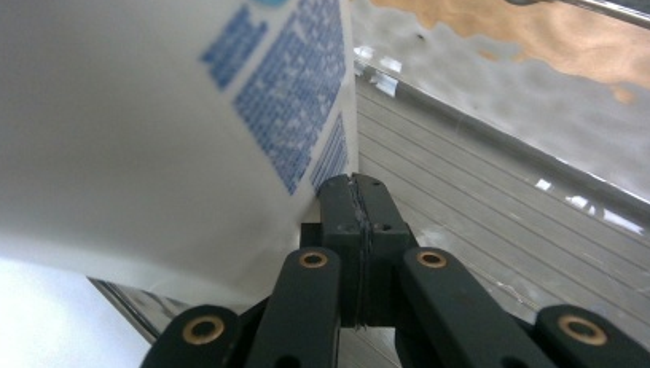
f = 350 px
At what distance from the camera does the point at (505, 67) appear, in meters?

Depth: 0.145 m.

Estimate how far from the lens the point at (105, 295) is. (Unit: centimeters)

Looks like 16.3 cm.

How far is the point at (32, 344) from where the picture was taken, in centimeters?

That's 15.8 cm.

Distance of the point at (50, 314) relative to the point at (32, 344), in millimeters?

14 mm

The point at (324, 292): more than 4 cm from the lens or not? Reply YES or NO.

YES

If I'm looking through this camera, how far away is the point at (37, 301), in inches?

Approximately 6.5 in.

